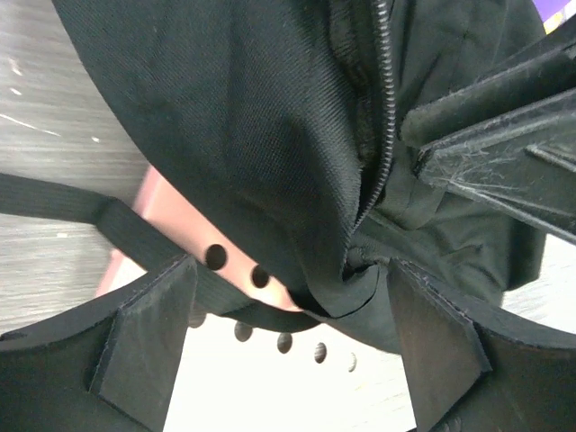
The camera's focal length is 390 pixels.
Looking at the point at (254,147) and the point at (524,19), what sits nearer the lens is the point at (254,147).
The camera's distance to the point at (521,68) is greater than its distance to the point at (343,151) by 2.8 cm.
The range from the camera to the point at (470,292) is 28.0 cm.
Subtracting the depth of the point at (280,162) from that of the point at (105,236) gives 12.6 cm.
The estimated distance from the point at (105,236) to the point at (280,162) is 17.5 cm.
